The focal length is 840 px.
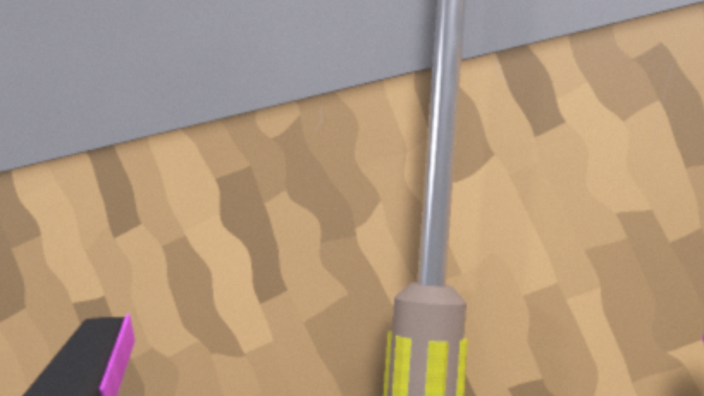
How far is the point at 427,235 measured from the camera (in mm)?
163

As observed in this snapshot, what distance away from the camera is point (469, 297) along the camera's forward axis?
0.17m

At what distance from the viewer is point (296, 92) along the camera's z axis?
0.18m

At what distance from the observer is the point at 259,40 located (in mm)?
181

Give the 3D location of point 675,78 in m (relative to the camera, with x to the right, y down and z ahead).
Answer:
(0.065, -0.024, 0.167)

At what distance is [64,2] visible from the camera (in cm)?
18.8

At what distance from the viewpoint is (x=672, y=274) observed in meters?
0.17

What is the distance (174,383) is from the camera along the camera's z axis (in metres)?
0.18

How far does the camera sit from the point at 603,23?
0.17m

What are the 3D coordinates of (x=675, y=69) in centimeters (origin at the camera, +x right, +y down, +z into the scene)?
(6.5, -2.6, 16.7)

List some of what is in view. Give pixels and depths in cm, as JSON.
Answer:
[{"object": "screwdriver", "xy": [429, 302], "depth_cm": 15.9}]

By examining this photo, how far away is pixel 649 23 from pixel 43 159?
133 mm

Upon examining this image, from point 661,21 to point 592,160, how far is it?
0.103 ft
